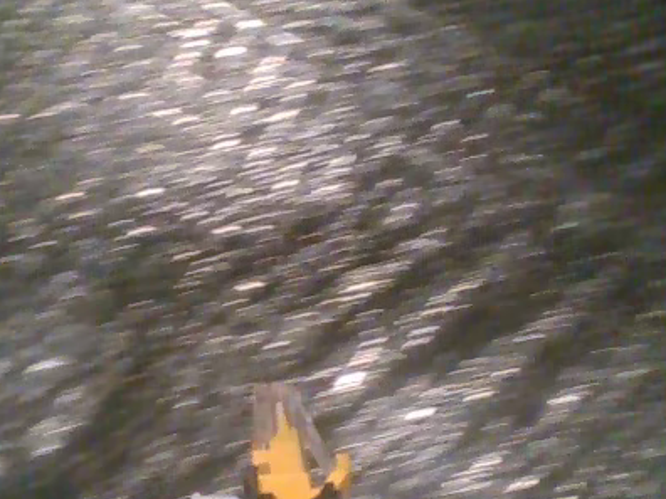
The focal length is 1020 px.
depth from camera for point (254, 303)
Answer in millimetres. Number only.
228
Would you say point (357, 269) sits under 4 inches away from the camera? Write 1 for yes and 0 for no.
0
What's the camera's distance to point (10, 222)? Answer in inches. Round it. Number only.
9
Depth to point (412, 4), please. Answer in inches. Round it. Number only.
9
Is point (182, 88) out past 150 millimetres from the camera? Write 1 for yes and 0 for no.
1
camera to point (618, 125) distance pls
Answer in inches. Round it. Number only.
9
